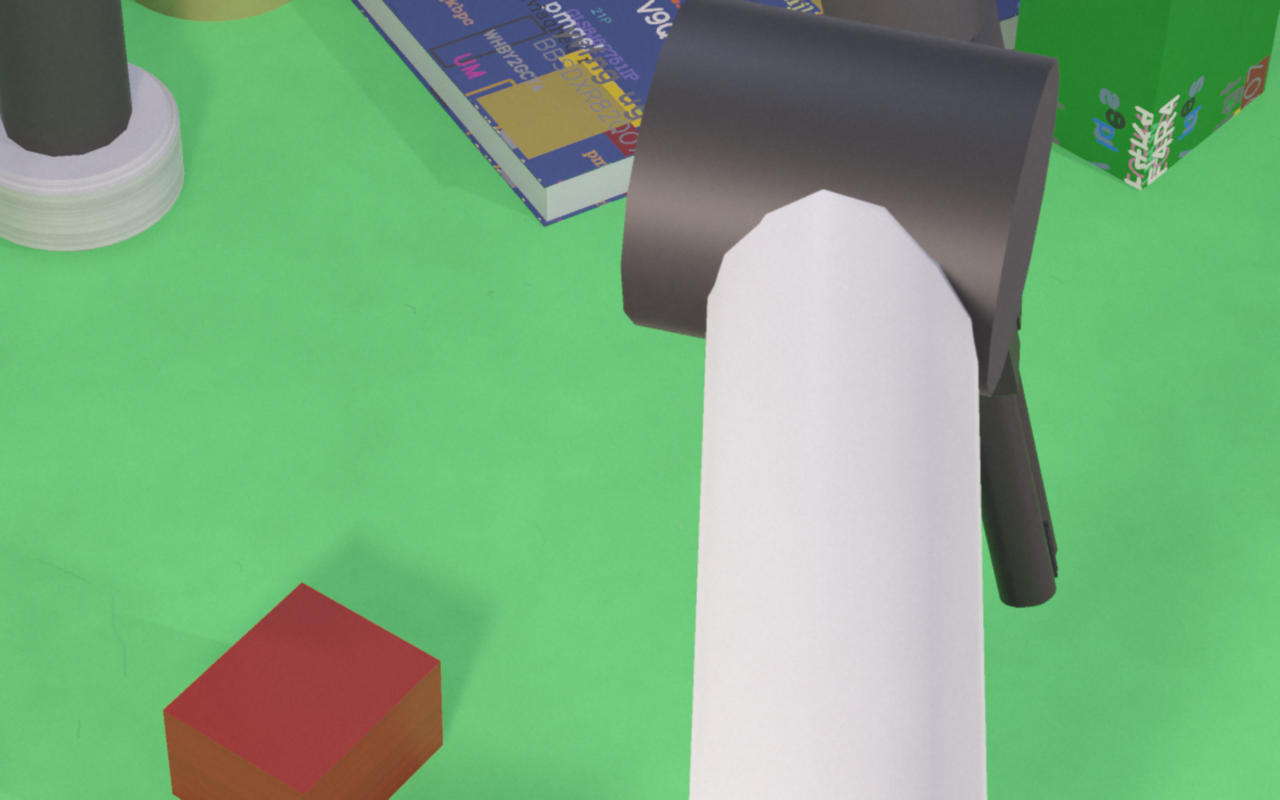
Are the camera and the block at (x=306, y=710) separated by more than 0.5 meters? yes
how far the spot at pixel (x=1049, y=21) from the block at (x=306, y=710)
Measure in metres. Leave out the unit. 0.42
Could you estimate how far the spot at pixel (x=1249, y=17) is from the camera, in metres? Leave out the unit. 1.32
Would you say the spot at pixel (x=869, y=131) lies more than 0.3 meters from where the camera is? yes
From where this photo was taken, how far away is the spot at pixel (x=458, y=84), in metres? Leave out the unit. 1.33
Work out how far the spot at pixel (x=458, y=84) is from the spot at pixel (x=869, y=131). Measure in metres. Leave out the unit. 0.73
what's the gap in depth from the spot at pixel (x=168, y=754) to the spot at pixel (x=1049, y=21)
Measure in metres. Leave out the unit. 0.22
